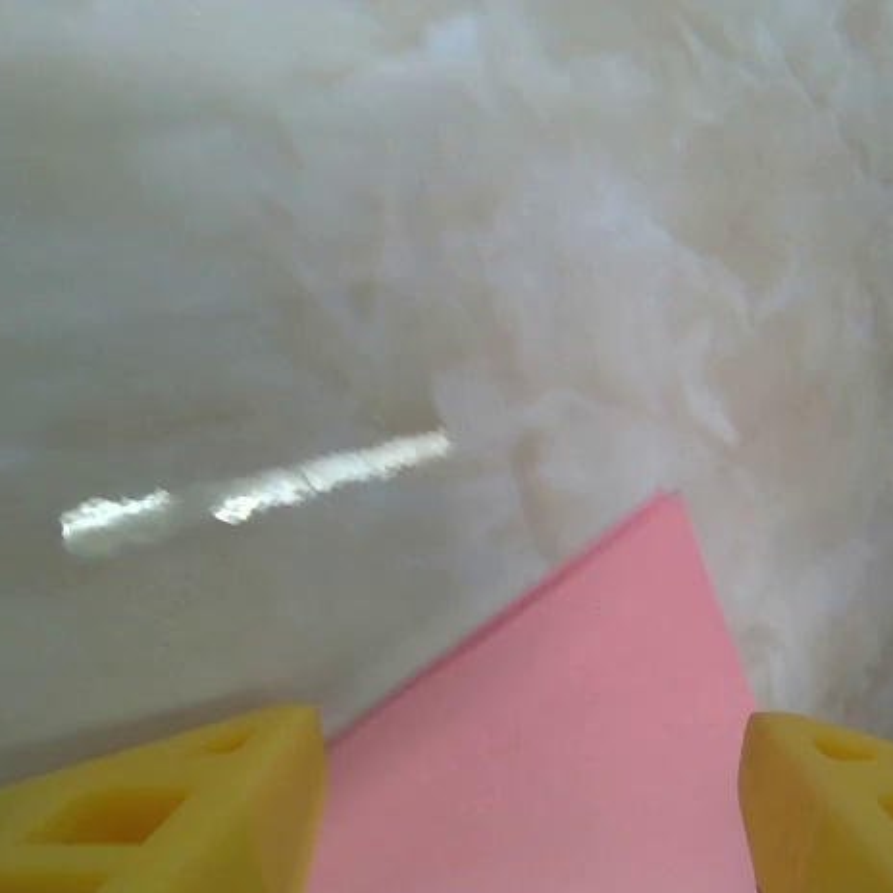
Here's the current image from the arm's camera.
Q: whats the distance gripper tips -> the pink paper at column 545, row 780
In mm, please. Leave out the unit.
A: 33
